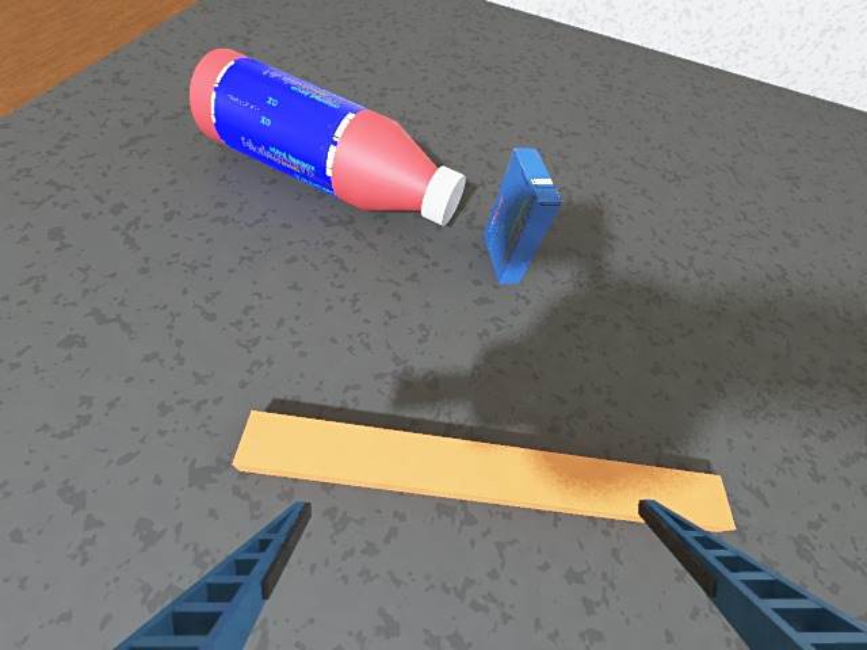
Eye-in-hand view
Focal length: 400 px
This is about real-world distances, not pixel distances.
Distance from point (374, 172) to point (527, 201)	3.2in
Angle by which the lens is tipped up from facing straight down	33 degrees
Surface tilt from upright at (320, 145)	35 degrees
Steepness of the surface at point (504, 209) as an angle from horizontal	90 degrees
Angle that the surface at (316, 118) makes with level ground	29 degrees
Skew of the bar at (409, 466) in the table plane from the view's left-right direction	5 degrees
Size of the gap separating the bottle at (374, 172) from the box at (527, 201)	0.8in
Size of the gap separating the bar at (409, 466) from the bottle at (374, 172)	4.7in
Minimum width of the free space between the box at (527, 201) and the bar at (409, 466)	3.9in
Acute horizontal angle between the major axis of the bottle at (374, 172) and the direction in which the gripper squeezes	27 degrees
